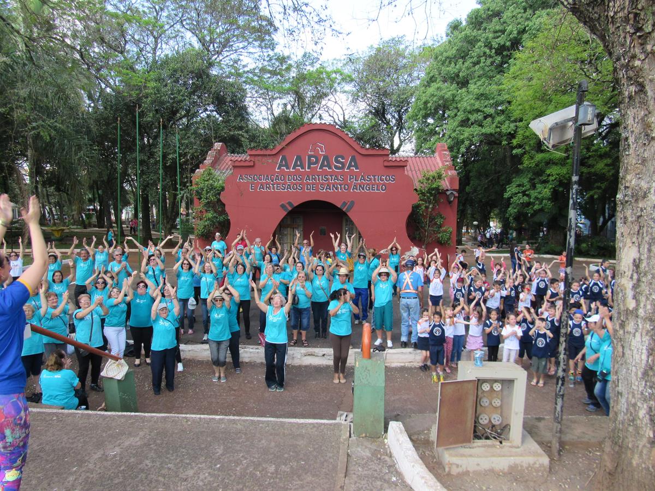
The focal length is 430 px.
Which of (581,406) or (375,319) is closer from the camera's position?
(581,406)

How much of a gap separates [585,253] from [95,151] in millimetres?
27305

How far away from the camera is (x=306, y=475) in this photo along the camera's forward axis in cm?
414

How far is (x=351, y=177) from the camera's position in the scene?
15594 mm

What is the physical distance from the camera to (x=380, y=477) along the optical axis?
13.7ft

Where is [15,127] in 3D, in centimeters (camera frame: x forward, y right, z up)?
(1841, -1332, 504)

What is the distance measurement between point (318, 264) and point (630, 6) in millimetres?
6854

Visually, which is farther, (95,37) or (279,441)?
(95,37)

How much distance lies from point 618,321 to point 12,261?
1161cm

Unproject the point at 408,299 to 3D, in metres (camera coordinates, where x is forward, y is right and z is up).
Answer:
(8.80, 1.65, -1.09)

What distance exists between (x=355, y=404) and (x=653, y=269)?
10.4 ft

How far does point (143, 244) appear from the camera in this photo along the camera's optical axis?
2752 cm

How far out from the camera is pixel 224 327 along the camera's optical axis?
7234mm

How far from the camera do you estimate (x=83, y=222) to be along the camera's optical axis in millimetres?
43500

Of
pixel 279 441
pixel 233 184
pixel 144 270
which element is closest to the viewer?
pixel 279 441

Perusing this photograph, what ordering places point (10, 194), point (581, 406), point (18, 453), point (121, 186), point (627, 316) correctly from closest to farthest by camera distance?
point (18, 453), point (627, 316), point (581, 406), point (10, 194), point (121, 186)

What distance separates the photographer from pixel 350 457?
14.7 feet

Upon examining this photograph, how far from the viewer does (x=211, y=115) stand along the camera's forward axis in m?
23.6

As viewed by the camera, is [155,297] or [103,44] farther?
[103,44]

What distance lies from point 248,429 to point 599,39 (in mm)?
5488

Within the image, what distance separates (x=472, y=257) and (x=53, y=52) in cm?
2127

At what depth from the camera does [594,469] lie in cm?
429

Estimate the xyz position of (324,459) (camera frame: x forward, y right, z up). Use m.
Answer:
(4.40, -0.03, -2.18)
